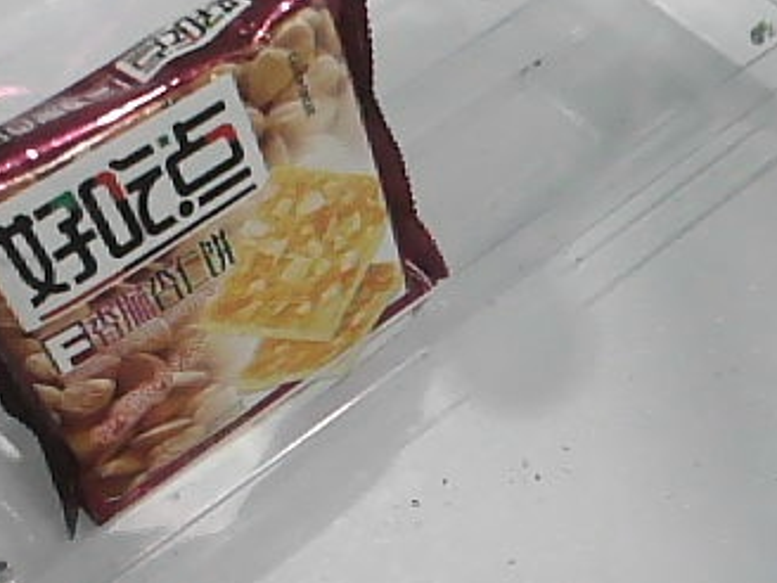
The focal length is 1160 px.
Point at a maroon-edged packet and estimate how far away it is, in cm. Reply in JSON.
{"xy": [174, 242], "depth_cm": 31.5}
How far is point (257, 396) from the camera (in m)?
0.365
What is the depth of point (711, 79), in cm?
46.3
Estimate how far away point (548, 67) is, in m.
0.470
